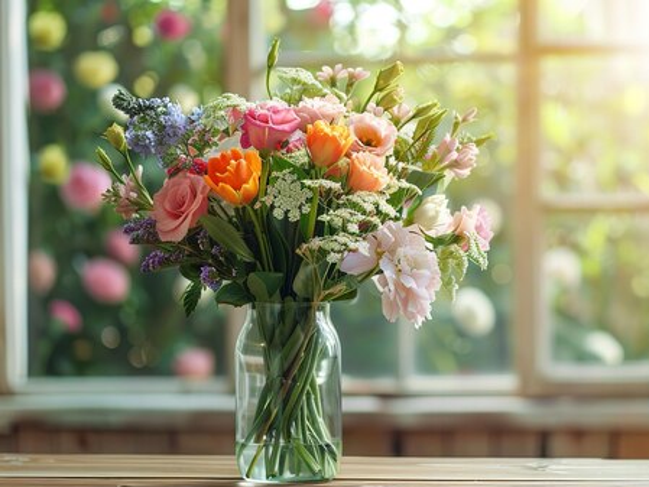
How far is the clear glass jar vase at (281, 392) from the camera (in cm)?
175.8
